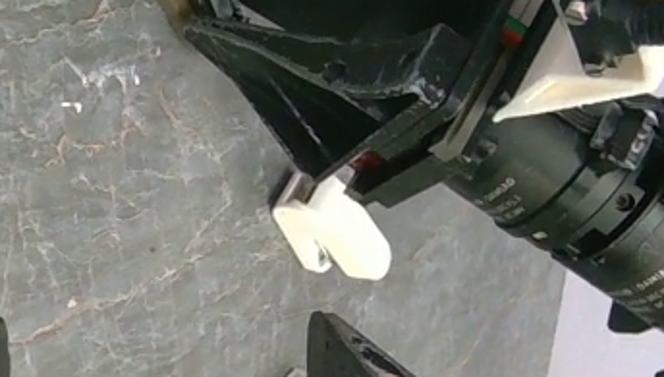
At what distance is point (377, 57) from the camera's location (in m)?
0.270

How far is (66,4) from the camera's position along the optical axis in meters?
0.283

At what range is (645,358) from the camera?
2.774 ft

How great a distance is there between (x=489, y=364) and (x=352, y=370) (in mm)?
627

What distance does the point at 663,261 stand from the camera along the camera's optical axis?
0.291m

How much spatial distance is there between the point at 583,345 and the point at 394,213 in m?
0.424

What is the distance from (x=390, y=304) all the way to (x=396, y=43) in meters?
0.297

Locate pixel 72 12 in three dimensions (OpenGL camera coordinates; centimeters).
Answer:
(-9.2, 6.2, -28.6)

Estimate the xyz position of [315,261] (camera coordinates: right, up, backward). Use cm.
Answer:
(-1.0, -3.8, -43.8)

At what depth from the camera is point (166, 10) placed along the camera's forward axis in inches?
12.70

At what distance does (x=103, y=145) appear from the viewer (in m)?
0.307

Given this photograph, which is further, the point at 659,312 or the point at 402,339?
the point at 402,339

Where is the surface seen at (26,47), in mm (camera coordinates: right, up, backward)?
(-103, 48, -271)

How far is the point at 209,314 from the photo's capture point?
38.1 cm

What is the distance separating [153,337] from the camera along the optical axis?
0.349 meters

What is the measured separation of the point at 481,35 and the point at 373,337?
1.003ft

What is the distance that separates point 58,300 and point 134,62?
0.313 feet

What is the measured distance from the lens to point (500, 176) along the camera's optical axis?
28.2 centimetres

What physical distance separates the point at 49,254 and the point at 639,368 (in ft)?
2.271

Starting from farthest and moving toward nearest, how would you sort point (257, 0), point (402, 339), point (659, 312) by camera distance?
1. point (402, 339)
2. point (257, 0)
3. point (659, 312)

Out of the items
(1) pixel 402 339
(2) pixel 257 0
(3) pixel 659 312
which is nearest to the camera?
(3) pixel 659 312
